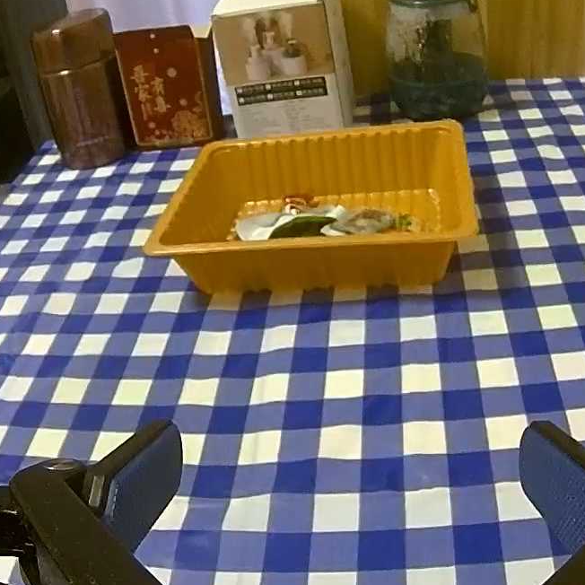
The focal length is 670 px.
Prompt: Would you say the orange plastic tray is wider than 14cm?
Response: yes

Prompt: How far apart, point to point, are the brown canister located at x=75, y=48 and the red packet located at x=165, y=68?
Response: around 12.2cm

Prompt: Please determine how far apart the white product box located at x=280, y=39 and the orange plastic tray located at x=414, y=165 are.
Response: around 21.8cm

